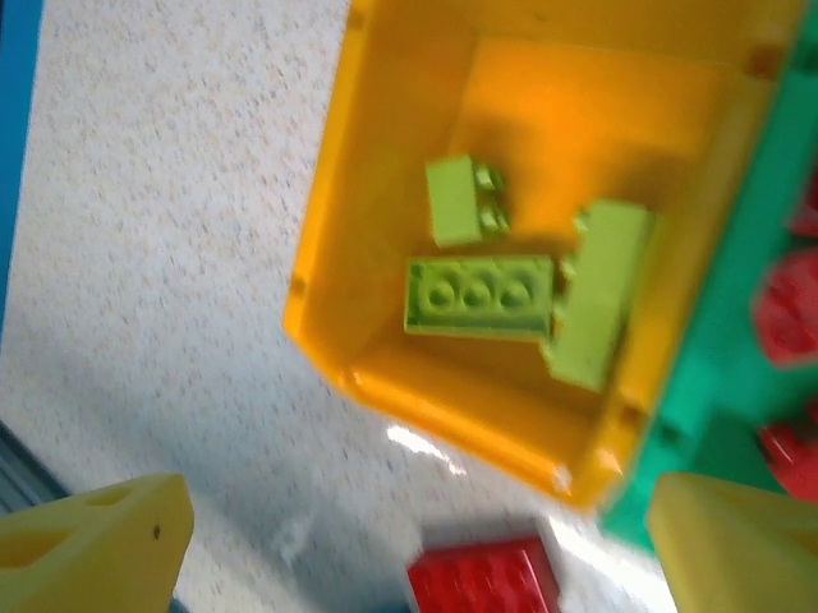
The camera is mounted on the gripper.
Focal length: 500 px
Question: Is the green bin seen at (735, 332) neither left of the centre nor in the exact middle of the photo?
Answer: Yes

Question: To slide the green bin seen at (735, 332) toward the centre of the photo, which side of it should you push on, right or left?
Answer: Right

